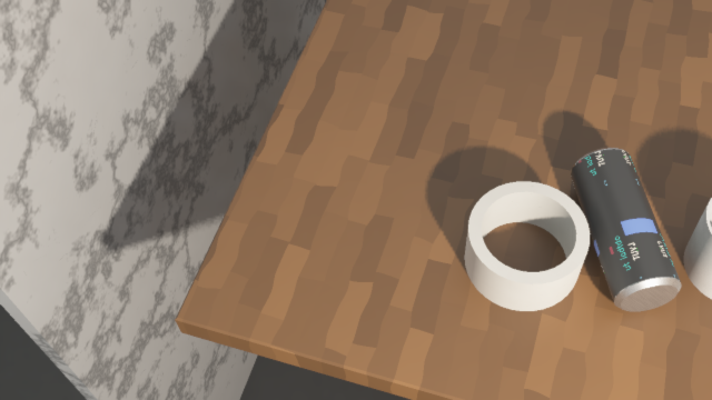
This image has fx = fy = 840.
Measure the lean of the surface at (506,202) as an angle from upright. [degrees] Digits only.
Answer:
0
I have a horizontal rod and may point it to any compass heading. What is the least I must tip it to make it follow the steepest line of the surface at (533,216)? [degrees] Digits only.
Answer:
90
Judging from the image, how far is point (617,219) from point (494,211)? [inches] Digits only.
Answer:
3.9
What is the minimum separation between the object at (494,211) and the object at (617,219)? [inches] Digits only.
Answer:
0.3
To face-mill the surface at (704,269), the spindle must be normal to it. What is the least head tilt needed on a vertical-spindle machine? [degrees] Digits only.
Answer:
88
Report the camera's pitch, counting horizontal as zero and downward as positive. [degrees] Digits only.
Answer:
57
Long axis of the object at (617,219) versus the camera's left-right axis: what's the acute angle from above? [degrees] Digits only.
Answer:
82
